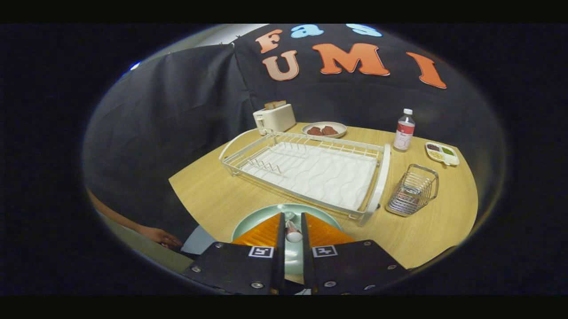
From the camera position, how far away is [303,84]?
69.0cm

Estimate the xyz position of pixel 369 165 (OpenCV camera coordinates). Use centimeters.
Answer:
(23.6, 0.1, 37.5)

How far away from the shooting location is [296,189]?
1.232 ft

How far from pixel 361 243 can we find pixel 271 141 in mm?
614

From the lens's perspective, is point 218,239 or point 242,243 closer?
point 242,243

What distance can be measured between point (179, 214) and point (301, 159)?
110.8 centimetres

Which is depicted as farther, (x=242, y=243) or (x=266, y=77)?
(x=266, y=77)

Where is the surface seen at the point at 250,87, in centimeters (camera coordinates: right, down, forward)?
(-28.8, -68.2, 93.5)

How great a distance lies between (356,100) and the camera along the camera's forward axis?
0.581m

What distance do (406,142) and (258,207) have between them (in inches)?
20.28

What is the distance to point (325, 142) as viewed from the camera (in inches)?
21.93

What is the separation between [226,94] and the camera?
925 mm

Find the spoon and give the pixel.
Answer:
(292, 231)

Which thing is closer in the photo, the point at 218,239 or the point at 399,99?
the point at 218,239

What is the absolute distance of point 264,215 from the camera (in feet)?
0.913

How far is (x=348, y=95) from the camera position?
58.6 cm

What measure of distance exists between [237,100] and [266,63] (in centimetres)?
41.6

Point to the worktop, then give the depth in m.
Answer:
(208, 199), 0.404 m

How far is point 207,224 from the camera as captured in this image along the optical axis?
31.2 centimetres

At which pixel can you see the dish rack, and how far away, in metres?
(311, 170), 0.424 metres
